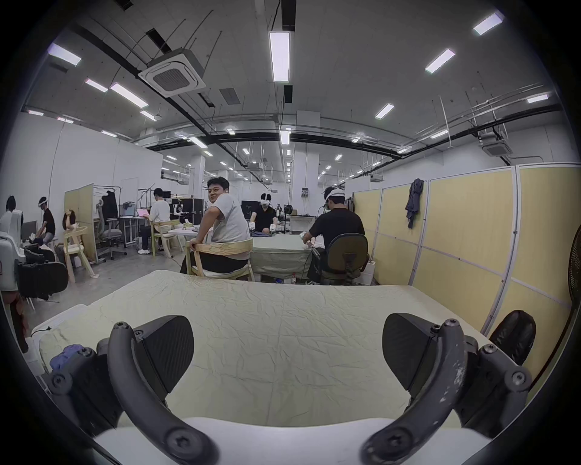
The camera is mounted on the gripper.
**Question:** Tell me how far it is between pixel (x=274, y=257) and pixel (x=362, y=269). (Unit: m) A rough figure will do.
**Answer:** 1.02 m

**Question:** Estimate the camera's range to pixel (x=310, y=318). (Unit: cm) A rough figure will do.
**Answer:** 73 cm

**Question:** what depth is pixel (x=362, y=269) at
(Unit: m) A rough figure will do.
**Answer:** 1.69 m

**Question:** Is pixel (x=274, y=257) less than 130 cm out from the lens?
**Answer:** No

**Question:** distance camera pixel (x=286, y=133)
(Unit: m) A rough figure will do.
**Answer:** 4.88 m

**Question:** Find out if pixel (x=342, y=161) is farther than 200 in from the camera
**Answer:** Yes

